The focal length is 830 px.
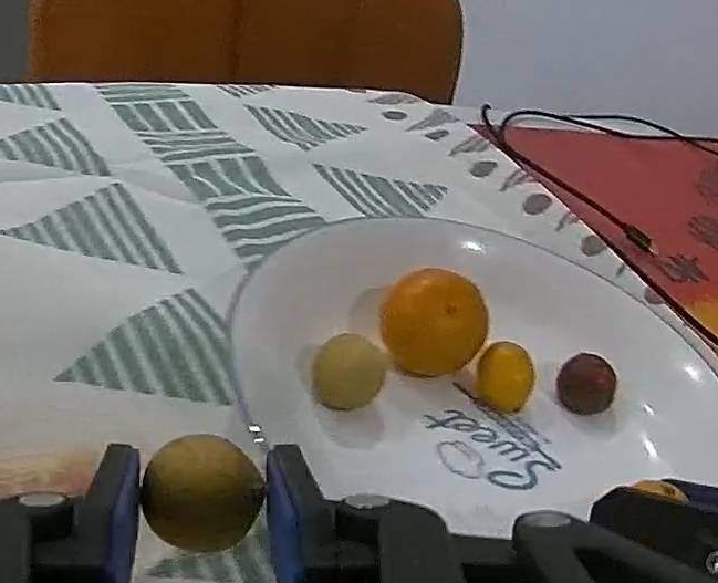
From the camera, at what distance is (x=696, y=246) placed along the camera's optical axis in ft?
1.786

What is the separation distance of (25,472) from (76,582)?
14.0 centimetres

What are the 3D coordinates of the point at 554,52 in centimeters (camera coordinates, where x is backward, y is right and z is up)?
(-113.6, 29.1, 33.8)

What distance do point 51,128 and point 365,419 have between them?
0.245 m

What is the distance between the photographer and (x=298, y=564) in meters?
0.102

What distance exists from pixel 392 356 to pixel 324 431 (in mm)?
56

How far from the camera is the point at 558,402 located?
33.4 cm

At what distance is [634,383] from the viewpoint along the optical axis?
1.102ft

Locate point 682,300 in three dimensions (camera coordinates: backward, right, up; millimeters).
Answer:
(-467, 195, -6)

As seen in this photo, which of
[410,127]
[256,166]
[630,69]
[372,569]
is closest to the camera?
[372,569]

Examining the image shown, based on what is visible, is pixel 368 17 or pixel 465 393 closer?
pixel 465 393

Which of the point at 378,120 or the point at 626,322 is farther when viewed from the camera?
the point at 378,120

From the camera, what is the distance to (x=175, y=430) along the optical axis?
0.267 meters

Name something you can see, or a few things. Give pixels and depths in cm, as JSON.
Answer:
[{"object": "white plate", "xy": [692, 417], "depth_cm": 31.5}, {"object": "patterned tablecloth", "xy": [16, 196], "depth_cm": 35.0}]

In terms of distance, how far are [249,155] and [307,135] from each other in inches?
2.54

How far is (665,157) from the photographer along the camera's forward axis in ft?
2.260

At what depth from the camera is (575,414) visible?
331 millimetres

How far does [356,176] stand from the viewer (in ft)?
1.492
